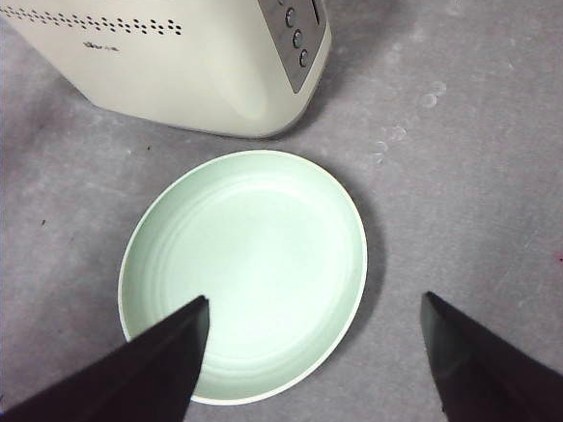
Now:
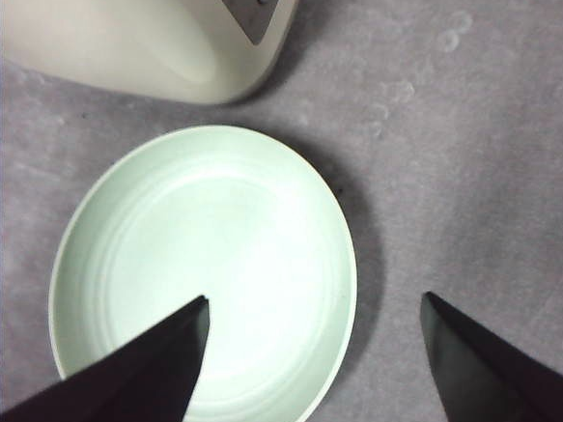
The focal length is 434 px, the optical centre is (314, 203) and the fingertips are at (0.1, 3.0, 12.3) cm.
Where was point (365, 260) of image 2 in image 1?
[371, 249]
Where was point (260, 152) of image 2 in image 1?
[294, 170]
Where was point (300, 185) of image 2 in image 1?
[325, 194]
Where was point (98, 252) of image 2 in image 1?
[158, 246]
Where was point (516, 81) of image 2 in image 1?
[477, 127]
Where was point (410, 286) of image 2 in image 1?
[406, 267]
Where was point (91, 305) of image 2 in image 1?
[150, 286]
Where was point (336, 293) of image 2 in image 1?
[350, 270]
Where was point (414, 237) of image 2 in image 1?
[408, 231]
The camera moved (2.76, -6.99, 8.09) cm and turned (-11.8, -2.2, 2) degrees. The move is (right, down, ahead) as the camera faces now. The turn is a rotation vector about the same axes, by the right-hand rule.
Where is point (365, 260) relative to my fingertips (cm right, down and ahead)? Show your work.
Match in image 1: (371, 249)
Lens distortion: small
Without the rotation = (371, 249) rotated by (11.8, 2.2, -2) degrees = (388, 157)
Disparity in y = 157 - 260 = -103 px
Pixels from centre = 157 - 203 = -46 px
Depth = (focal length * move down - pixels from centre * move ahead) / disparity = (434 * (-6.99) - (-46) * 8.09) / (-103) = (-3033.66 - (-372.14)) / (-103) = -2661.52 / (-103) = 25.8 cm
Right of the camera = (x - centre x) * depth / focal length = (365 - 314) * 25.8 / 434 = 3.0 cm
Down from the camera = (y - centre y) * depth / focal length = (260 - 203) * 25.8 / 434 = 3.4 cm
Offset = (right, down, depth) - fingertips = (3.0, 3.4, 25.8) - (0.1, 3.0, 12.3) = (2.9, 0.4, 13.5) cm
Between the fingers? no
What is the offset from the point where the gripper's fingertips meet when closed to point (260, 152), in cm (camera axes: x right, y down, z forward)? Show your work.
Match in image 1: (294, 170)
Lens distortion: small
Without the rotation = (294, 170) rotated by (11.8, 2.2, -2) degrees = (308, 78)
Disparity in y = 78 - 152 = -74 px
Pixels from centre = 78 - 203 = -125 px
Depth = (focal length * move down - pixels from centre * move ahead) / disparity = (434 * (-6.99) - (-125) * 8.09) / (-74) = (-3033.66 - (-1011.25)) / (-74) = -2022.41 / (-74) = 27.3 cm
Right of the camera = (x - centre x) * depth / focal length = (260 - 314) * 27.3 / 434 = -3.4 cm
Down from the camera = (y - centre y) * depth / focal length = (152 - 203) * 27.3 / 434 = -3.2 cm
Offset = (right, down, depth) - fingertips = (-3.4, -3.2, 27.3) - (0.1, 3.0, 12.3) = (-3.5, -6.2, 15.0) cm
Between the fingers? no
